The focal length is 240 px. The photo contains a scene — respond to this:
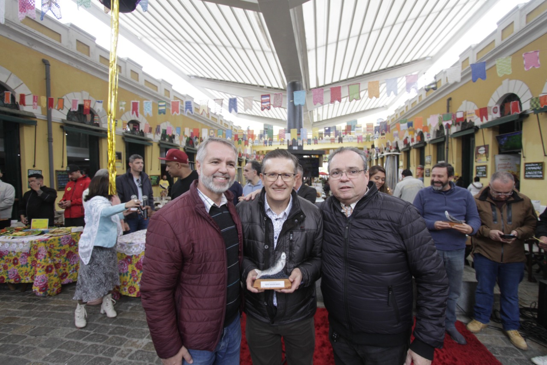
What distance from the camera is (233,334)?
5.45 ft

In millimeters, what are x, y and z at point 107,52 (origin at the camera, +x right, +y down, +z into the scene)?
(-6224, -4867, 9008)

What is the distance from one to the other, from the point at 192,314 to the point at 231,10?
9289 millimetres

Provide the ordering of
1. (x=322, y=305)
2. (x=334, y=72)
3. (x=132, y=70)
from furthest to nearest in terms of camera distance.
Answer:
(x=334, y=72), (x=132, y=70), (x=322, y=305)

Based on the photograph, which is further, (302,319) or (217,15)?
(217,15)

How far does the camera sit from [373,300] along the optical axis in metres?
1.50

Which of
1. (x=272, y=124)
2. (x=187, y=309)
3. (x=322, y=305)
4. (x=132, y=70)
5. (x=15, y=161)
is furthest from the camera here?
(x=272, y=124)

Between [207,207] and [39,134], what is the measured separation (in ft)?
26.4

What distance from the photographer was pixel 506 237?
264 cm

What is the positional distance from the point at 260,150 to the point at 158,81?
70.6 feet

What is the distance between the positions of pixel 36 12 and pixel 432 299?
10531mm

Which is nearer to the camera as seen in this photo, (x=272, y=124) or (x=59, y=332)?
(x=59, y=332)

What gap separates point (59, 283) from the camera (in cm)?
385

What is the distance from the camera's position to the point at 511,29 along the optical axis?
692cm

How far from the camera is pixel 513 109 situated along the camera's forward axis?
6.61 meters

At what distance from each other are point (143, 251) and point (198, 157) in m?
2.62

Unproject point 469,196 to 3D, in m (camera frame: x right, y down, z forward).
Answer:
(2.25, 0.16, 2.75)

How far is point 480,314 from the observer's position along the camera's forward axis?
2.94 metres

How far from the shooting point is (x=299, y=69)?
989 centimetres

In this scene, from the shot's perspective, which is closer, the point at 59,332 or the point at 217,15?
the point at 59,332

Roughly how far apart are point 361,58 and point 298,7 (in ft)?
19.0

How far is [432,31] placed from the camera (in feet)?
31.6

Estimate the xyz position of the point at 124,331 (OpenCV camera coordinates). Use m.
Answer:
(-1.81, 1.80, 2.91)
